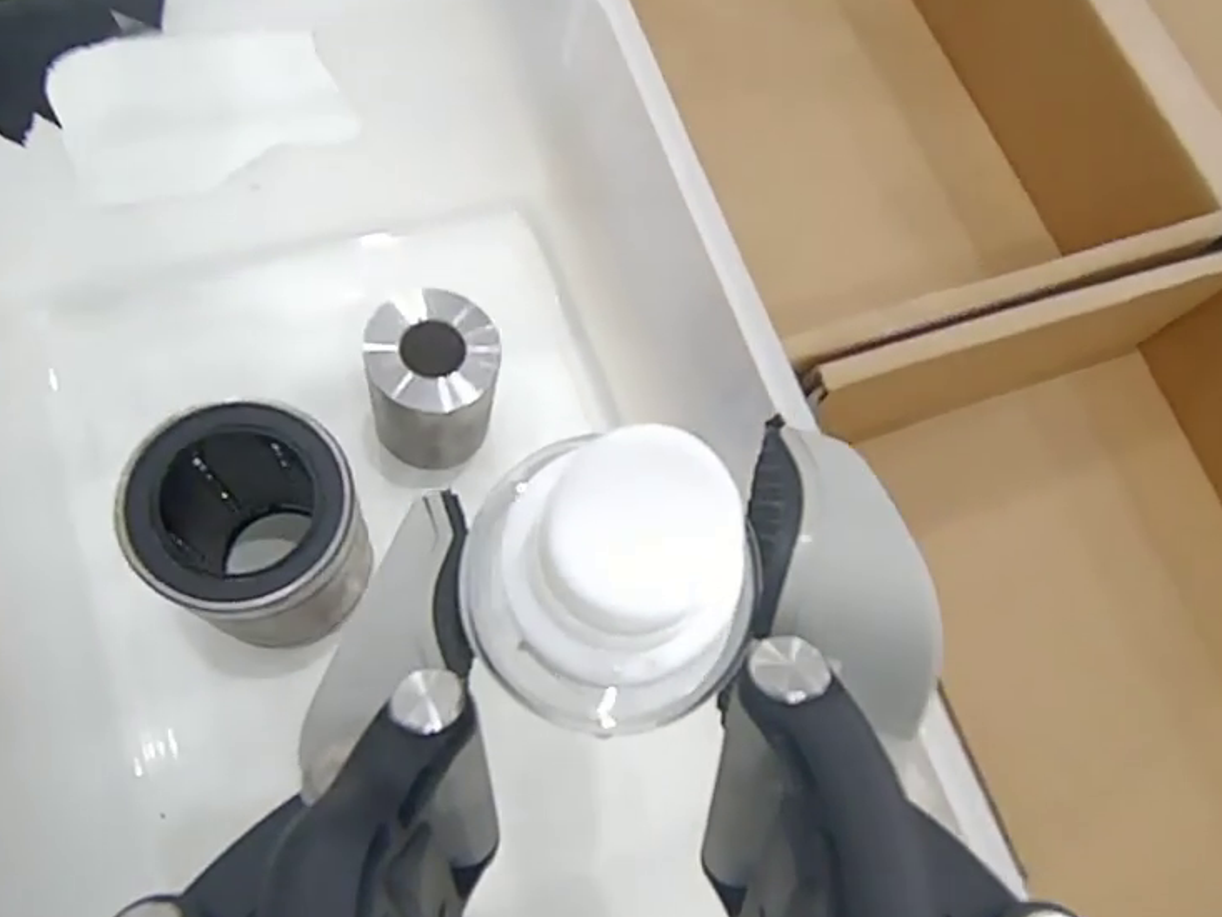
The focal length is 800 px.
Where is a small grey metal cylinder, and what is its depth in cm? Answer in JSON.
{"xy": [429, 347], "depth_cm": 22.5}
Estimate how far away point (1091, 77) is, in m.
0.317
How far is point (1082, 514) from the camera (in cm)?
31.2
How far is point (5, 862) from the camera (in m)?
0.206
